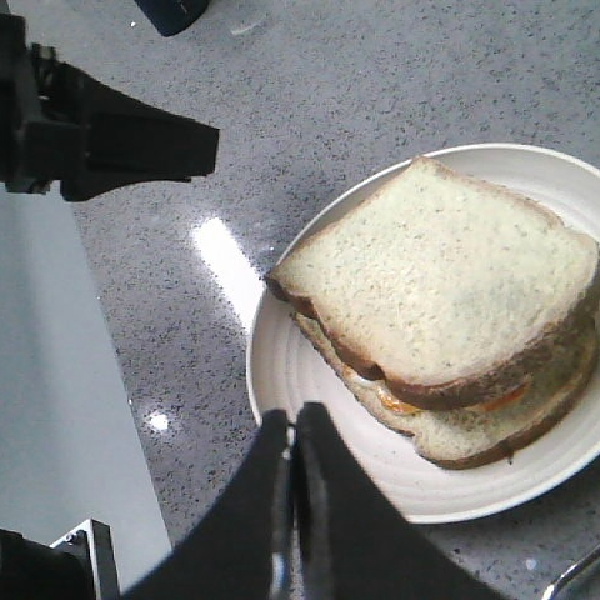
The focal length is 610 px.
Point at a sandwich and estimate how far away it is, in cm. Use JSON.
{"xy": [448, 296], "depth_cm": 25.7}
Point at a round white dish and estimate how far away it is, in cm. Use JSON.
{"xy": [289, 375], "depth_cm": 33.0}
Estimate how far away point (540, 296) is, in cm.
23.7
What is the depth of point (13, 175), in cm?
26.5
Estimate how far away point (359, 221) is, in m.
0.32
